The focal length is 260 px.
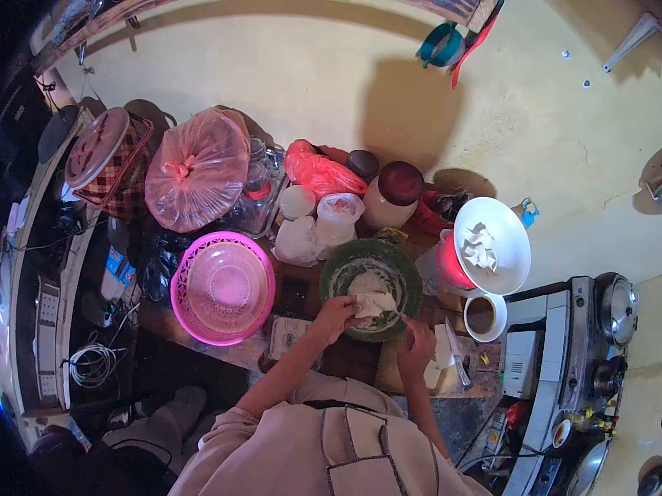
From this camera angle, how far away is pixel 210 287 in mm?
609

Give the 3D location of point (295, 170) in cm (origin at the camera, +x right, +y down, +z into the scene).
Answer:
(-8.9, -19.0, 60.2)

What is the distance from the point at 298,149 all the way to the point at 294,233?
8.97 inches

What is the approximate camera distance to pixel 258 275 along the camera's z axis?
599mm

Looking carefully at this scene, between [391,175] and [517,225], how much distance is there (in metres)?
0.295

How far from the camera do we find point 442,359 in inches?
22.90

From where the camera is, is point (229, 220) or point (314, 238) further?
point (229, 220)

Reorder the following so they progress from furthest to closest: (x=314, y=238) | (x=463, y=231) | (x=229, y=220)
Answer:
(x=229, y=220), (x=314, y=238), (x=463, y=231)

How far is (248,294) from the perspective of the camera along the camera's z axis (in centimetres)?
61.0

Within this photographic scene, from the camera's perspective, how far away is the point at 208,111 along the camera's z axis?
539 millimetres

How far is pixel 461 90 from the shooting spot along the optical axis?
373 millimetres

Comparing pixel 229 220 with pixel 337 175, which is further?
pixel 229 220

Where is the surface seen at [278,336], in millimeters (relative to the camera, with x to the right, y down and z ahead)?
(-125, 204, 557)

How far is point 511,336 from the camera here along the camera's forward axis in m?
1.333

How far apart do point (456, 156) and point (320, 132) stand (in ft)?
1.160

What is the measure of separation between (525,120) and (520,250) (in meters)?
0.279

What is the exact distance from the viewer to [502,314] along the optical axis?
0.594 m

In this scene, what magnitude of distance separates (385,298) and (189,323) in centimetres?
44.7

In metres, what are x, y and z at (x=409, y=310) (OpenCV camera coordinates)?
(0.196, 0.158, 0.611)

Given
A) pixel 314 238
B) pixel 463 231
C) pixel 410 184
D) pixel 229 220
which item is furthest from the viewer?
pixel 229 220

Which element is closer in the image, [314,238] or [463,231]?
[463,231]

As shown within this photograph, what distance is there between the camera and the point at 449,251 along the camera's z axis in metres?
0.464

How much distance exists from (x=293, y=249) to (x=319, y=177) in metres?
0.171
